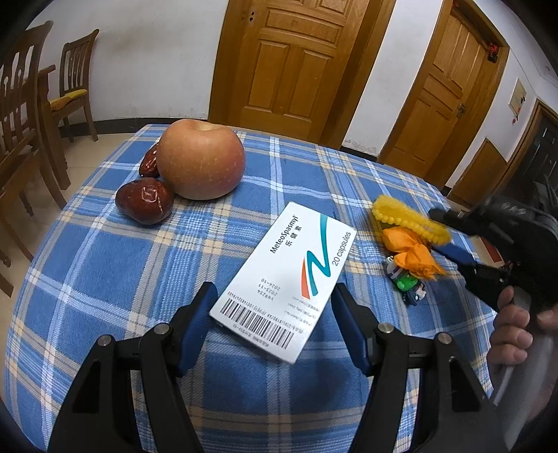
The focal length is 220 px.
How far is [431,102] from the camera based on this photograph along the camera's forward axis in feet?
4.170

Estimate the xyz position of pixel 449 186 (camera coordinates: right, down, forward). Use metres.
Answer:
(1.895, -0.475, 1.745)

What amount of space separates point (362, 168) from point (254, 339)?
0.278 metres

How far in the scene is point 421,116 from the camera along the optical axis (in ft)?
4.581

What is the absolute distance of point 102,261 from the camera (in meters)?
0.115

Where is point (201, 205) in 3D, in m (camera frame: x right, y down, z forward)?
(-0.063, -0.021, 0.171)

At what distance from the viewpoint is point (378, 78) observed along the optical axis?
41.04 inches

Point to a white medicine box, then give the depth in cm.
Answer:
(289,278), 10.8 cm

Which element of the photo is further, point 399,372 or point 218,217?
point 218,217

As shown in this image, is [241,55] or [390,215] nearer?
[390,215]

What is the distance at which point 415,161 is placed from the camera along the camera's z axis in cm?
177.3

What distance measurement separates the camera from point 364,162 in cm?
30.3

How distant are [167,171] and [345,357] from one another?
17.8cm

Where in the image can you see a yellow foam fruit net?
[409, 222]

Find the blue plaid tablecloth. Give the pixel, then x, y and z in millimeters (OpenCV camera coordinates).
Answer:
[104,272], at (-119, 29, 111)

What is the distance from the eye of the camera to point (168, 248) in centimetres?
13.7

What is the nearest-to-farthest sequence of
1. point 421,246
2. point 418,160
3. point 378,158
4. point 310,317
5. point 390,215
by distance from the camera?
point 310,317, point 421,246, point 390,215, point 378,158, point 418,160

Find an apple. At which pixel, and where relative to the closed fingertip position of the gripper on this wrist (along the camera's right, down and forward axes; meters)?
[200, 160], offset (-0.053, -0.084, 0.008)

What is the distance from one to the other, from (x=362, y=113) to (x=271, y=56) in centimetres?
76.2

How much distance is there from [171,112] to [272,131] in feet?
2.631

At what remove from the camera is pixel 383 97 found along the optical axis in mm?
1151
